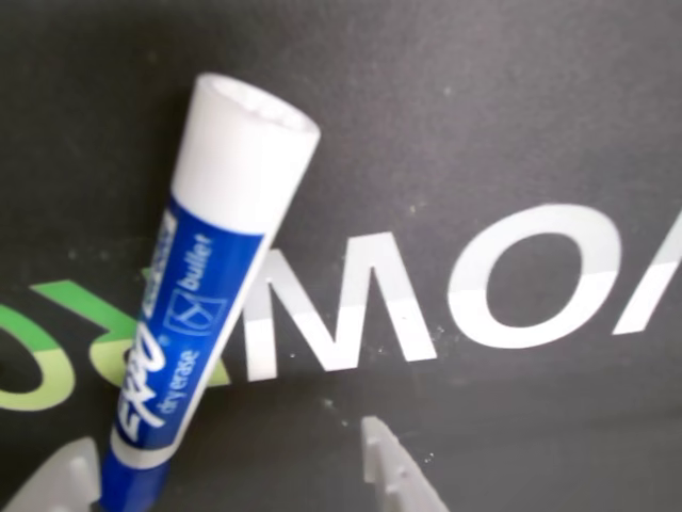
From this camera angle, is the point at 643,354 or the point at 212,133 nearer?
the point at 212,133

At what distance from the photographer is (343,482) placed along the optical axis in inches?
5.12

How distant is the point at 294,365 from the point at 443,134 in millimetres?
66

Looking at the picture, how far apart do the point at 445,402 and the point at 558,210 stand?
0.062 m

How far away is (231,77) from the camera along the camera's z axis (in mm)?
60

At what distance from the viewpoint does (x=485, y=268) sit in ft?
0.269

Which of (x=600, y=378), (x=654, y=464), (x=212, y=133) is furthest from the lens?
(x=654, y=464)

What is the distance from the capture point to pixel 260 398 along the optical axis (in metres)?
0.104

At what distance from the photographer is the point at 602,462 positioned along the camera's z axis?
12.9 cm

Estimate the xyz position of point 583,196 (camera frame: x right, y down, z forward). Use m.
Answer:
(0.048, -0.013, 0.073)

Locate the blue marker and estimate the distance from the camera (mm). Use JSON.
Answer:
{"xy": [198, 309], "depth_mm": 64}

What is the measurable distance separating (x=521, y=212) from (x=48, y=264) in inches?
3.89

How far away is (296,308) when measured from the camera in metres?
0.087

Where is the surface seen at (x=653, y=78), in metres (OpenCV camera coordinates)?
(0.053, -0.031, 0.062)

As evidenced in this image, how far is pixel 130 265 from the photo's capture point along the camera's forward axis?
0.260ft

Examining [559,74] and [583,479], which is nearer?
[559,74]

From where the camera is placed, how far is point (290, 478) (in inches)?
5.02

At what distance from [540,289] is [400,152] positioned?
0.157ft
